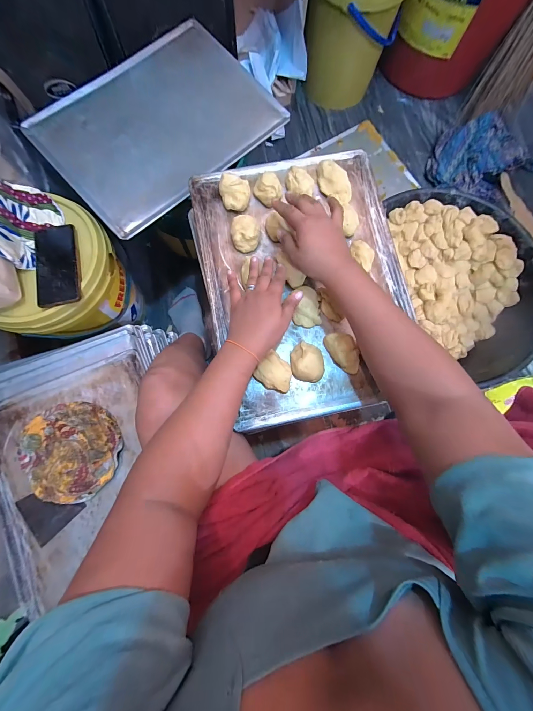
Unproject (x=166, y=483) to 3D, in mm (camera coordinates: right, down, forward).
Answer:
(-105, 135, 295)

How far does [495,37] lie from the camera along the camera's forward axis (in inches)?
35.32

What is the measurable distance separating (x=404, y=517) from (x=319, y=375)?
0.913ft

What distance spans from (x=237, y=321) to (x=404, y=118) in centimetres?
119.0

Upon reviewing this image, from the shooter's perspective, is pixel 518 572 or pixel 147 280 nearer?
pixel 518 572

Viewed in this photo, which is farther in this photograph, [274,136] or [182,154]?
[274,136]

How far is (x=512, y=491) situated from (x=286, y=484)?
11.62 inches

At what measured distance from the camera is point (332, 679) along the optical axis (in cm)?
17.6

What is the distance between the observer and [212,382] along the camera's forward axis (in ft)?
1.15

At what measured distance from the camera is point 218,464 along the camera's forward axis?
1.099 feet

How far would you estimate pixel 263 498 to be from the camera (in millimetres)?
394

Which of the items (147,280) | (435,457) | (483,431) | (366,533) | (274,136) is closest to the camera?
(483,431)

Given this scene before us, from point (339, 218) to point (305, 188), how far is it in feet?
0.39

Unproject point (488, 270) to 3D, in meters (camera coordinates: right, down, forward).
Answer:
(0.628, -0.241, 0.786)

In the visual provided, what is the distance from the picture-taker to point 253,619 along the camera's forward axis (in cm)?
21.3

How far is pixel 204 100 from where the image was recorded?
2.078 feet

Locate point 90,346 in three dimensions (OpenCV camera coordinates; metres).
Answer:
(-0.386, -0.020, 0.613)

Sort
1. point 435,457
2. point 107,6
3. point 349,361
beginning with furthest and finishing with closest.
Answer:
1. point 107,6
2. point 349,361
3. point 435,457

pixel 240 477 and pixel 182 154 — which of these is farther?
pixel 182 154

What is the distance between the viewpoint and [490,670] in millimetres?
152

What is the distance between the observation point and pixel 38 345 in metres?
0.73

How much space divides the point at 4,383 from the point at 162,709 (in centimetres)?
65.3

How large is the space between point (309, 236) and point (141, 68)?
0.61 metres
